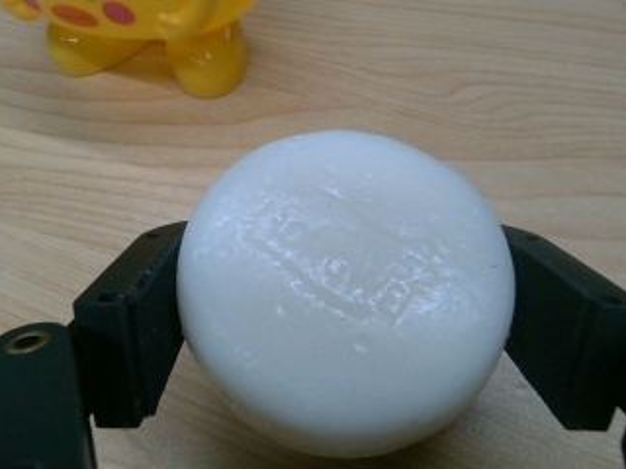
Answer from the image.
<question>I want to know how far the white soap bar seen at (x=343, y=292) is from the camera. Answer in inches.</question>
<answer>It's roughly 2.8 inches from the lens.</answer>
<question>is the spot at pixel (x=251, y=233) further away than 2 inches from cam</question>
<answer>yes</answer>
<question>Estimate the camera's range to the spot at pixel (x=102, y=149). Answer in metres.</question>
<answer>Around 0.159 metres.</answer>
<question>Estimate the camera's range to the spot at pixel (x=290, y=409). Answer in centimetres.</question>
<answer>The spot at pixel (x=290, y=409) sits about 6.6 centimetres away.</answer>
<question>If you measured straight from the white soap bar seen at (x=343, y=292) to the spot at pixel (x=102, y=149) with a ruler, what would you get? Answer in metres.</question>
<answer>Somewhere around 0.129 metres.</answer>
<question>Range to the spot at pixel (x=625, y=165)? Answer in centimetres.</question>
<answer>14.8 centimetres, roughly.</answer>
